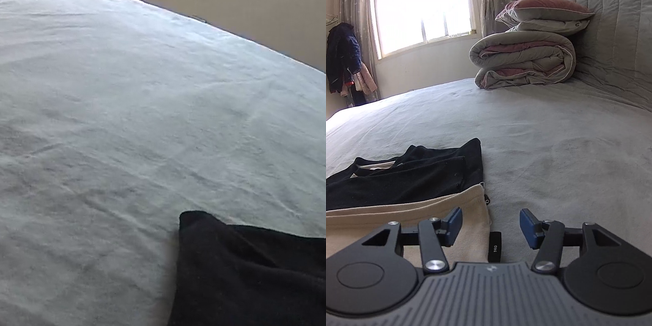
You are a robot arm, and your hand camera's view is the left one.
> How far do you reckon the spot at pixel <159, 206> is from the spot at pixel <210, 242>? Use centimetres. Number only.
6.6
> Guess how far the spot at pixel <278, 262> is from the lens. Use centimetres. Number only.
29.8
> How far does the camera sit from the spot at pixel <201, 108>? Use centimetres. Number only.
58.3
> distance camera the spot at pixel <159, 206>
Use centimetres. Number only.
33.1
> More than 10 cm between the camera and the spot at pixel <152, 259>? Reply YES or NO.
YES
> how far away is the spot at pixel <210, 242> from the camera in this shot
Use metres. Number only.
0.276
